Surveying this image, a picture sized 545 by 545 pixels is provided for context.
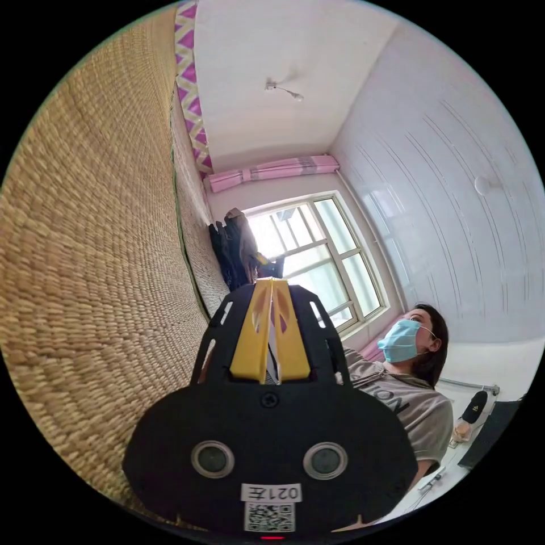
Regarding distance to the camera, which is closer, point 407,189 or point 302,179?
point 407,189

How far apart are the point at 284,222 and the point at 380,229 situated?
79.97 inches

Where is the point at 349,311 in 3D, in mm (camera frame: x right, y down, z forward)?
(1463, 667, 2912)

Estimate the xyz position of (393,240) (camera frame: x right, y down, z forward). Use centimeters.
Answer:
(234.2, -74.6, 263.3)

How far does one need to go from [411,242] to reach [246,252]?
114.54 inches

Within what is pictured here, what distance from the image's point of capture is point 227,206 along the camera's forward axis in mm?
2674

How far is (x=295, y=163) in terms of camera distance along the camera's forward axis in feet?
9.000

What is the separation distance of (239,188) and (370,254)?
116.16 inches

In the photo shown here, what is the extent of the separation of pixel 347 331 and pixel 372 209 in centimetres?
252.0

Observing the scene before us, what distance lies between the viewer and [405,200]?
6.574 feet

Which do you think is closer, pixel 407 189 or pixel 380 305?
pixel 407 189

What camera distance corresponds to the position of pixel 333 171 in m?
3.093

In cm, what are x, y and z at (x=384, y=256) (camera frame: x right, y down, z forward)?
(229.6, -44.3, 289.9)

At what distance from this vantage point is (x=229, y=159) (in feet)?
8.110

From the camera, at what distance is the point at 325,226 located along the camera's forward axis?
306.7cm

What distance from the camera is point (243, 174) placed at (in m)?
2.563

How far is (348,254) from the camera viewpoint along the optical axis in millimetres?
3063

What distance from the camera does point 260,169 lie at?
2620 mm

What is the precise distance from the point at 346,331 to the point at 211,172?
13.190ft

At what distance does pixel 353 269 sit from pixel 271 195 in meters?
2.213
